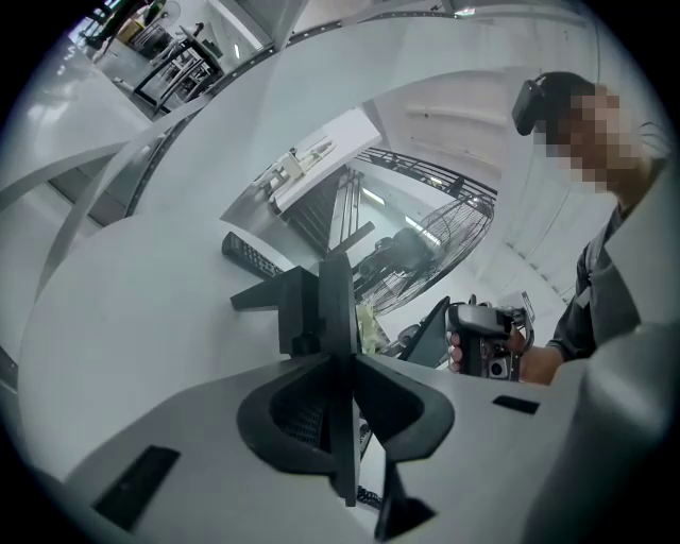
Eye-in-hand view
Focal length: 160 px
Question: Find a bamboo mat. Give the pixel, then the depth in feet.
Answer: bamboo mat not found

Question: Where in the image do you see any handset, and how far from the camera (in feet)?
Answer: (325, 298), 0.4 ft

